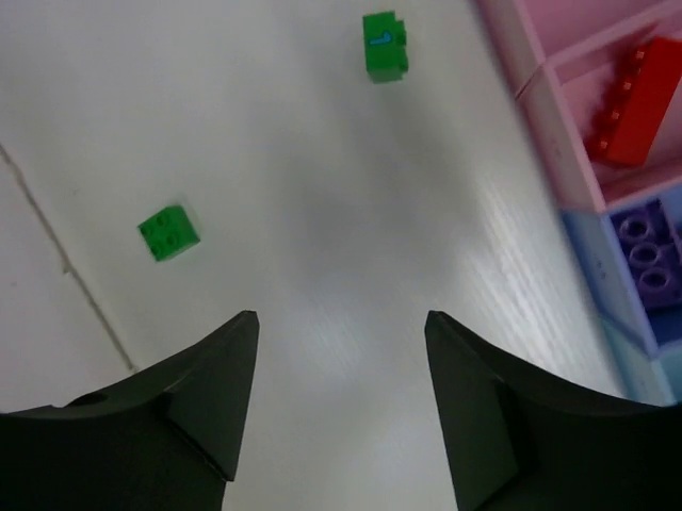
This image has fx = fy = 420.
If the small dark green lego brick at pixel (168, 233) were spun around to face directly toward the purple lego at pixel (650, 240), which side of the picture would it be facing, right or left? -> right
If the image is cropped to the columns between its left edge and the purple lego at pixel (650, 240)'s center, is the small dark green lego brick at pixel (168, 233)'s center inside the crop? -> yes
